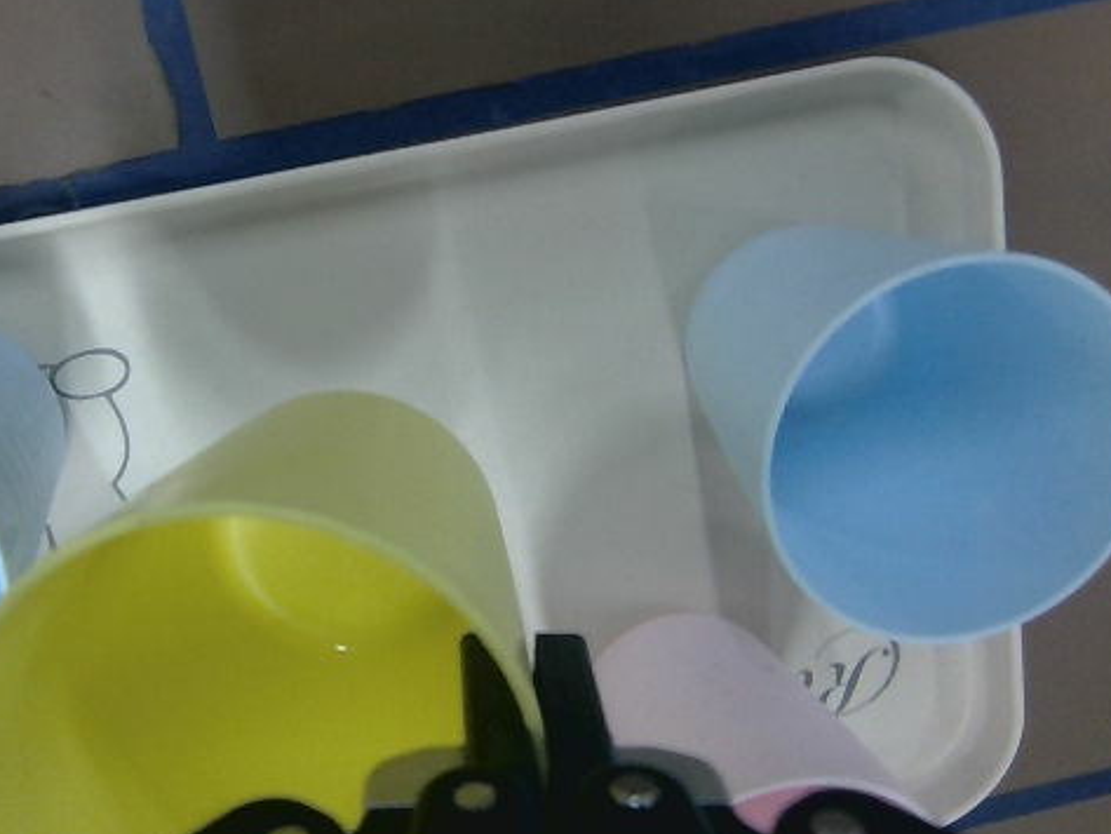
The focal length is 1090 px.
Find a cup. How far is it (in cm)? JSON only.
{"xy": [936, 412], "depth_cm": 25.5}
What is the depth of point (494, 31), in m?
0.256
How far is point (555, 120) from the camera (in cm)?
25.9
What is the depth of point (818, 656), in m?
0.304
